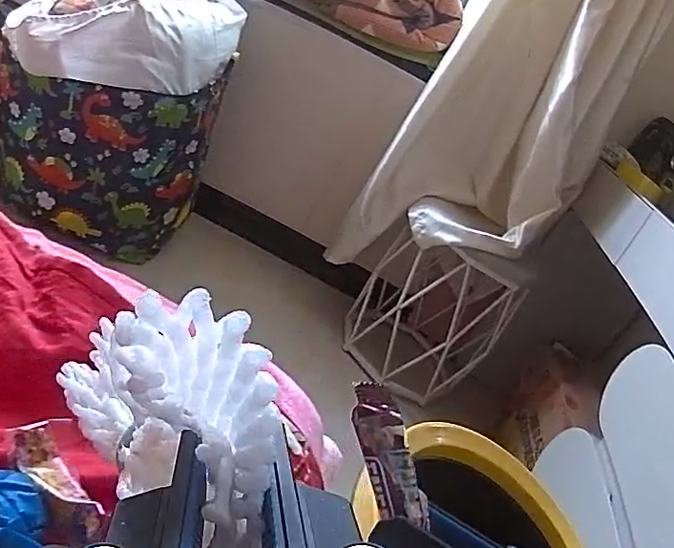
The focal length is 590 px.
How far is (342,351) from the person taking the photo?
1.480 metres

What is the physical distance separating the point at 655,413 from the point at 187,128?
1035mm

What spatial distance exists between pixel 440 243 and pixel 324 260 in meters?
0.467

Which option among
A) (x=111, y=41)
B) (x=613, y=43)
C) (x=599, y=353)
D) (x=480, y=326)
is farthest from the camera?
(x=599, y=353)

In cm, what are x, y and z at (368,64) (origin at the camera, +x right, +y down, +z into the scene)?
(9.3, -53.2, 143.8)

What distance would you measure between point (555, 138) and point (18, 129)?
1.173 metres

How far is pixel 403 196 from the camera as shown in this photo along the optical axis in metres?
1.398

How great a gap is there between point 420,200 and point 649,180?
0.569 metres

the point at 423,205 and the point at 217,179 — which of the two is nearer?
the point at 423,205

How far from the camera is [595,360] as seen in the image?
1571 millimetres

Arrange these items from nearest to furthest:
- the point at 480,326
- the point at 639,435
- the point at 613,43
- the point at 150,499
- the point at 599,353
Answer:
1. the point at 150,499
2. the point at 639,435
3. the point at 613,43
4. the point at 480,326
5. the point at 599,353

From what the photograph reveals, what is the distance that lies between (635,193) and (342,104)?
0.758 metres

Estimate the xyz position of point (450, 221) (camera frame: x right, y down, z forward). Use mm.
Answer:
(254, -116, 1295)

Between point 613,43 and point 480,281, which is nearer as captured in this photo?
point 613,43

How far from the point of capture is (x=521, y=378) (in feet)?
4.891

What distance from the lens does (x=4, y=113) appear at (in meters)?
1.126

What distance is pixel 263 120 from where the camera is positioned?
1.518 m

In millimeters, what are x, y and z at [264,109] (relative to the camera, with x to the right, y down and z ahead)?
(-179, -434, 1500)

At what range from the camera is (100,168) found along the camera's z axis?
1.146 meters

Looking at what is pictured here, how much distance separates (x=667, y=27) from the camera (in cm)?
125.9

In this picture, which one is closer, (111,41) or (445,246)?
(111,41)

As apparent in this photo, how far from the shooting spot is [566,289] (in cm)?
154.2

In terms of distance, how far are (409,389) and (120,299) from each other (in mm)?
1167
